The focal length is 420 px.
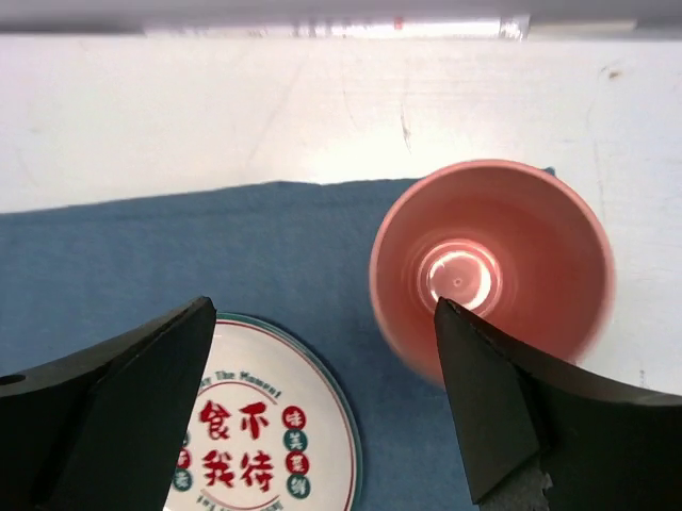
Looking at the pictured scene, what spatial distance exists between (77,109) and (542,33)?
364mm

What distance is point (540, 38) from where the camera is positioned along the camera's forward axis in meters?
0.272

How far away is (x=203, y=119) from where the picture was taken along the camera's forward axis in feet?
1.056

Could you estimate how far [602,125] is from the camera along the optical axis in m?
0.262

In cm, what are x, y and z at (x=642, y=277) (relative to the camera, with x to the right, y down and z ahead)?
(18.8, 1.0, 25.8)

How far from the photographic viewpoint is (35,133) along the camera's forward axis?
356 mm

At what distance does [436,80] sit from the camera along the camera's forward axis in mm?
285

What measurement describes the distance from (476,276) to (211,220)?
19.7 centimetres

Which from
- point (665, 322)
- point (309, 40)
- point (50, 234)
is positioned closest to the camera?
point (665, 322)

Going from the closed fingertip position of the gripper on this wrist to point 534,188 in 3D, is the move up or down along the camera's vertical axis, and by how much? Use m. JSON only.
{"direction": "up", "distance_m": 0.047}

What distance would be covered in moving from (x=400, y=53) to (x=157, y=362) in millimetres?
268

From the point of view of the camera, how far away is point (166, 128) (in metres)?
0.329

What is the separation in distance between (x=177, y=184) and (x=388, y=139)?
0.167 metres

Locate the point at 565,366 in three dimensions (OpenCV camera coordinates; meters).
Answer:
(0.047, 0.022, 0.088)

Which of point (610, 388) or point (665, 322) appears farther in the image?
point (665, 322)

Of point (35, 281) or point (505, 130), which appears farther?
point (35, 281)

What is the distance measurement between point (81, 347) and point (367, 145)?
0.284m

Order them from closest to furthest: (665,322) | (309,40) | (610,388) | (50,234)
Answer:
(610,388), (665,322), (309,40), (50,234)

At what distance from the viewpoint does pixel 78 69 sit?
348 millimetres

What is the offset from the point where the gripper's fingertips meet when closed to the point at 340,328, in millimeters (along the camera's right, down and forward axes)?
(6, 31, 146)

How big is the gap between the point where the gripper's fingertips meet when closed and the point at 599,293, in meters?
0.108

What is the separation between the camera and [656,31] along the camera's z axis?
0.855 ft

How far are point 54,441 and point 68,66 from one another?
15.35 inches

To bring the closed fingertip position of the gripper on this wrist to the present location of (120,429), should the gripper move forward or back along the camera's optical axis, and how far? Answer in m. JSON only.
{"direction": "back", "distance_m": 0.062}

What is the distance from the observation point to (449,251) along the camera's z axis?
0.271 meters

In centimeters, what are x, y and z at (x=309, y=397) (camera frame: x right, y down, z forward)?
(-2.3, 9.7, 29.7)
